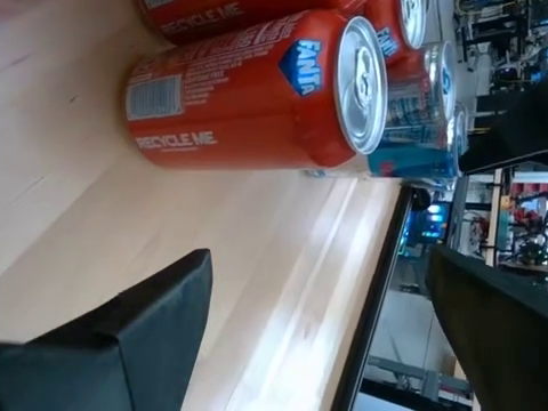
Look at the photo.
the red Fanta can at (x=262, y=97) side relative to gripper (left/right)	Left.
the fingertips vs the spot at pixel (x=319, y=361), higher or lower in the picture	Higher.
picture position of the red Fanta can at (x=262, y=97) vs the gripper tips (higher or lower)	Higher.
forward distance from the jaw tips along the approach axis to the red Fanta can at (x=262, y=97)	2.1 in.
